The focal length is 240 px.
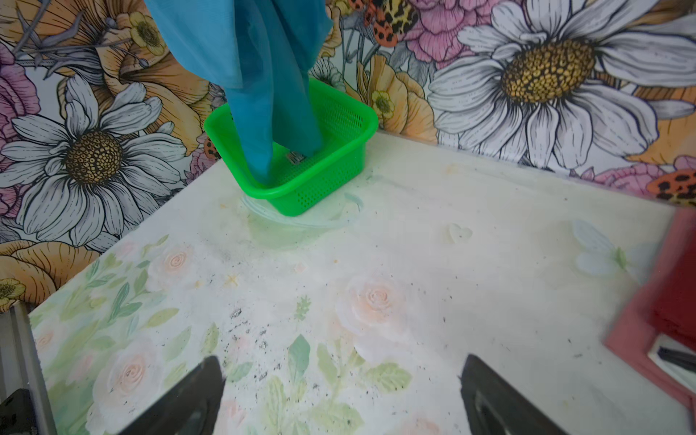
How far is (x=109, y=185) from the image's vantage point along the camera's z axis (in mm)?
521

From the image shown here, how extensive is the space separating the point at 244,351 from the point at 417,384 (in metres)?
0.23

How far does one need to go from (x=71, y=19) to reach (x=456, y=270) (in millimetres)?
726

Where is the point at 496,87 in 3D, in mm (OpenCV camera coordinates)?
(254, -218, 397)

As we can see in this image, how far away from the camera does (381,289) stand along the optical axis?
1.140 feet

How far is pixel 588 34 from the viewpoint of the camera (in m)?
0.30

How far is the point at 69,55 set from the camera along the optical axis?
0.42 m

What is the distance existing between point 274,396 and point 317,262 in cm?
17.6

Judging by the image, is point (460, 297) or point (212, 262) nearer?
point (460, 297)

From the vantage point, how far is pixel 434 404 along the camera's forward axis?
263mm

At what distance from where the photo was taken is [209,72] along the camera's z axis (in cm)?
25.3

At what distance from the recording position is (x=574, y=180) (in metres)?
0.41

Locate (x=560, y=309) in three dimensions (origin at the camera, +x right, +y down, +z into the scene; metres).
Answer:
(0.262, 0.088, 0.290)

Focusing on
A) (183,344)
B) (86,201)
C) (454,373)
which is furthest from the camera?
(86,201)

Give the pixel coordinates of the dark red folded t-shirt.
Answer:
(674, 301)

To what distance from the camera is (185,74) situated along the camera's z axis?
1.822ft

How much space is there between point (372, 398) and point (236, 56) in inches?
14.53

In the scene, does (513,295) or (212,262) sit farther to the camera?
(212,262)
